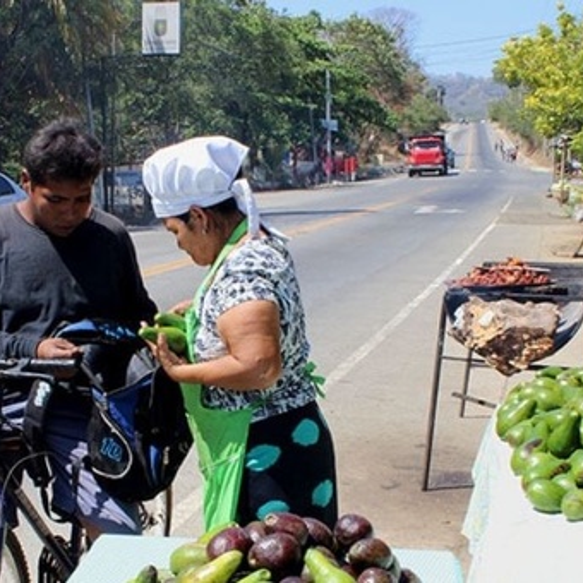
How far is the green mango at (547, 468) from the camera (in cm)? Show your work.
Opposite edges: (520, 476), (567, 460)
Real size ≈ 16.0 cm
Size in the image = √((567 - 520)² + (476 - 460)²) = 50 px
Focal length ≈ 1130 px
Depth = focal length · real size / size in the image = 1130 · 16.0 / 50 = 361.6 cm
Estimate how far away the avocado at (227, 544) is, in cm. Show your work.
Opposite edges: (207, 543), (252, 543)
Real size ≈ 9.4 cm
Size in the image = 252 - 207 = 45 px
Depth = focal length · real size / size in the image = 1130 · 9.4 / 45 = 236.0 cm
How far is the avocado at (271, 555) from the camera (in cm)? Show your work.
Opposite edges: (247, 555), (301, 555)
Real size ≈ 11.0 cm
Size in the image = 301 - 247 = 54 px
Depth = focal length · real size / size in the image = 1130 · 11.0 / 54 = 230.2 cm
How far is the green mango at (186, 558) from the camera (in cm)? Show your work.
Opposite edges: (169, 564), (206, 549)
Real size ≈ 8.8 cm
Size in the image = √((206 - 169)² + (564 - 549)²) = 40 px
Depth = focal length · real size / size in the image = 1130 · 8.8 / 40 = 248.6 cm
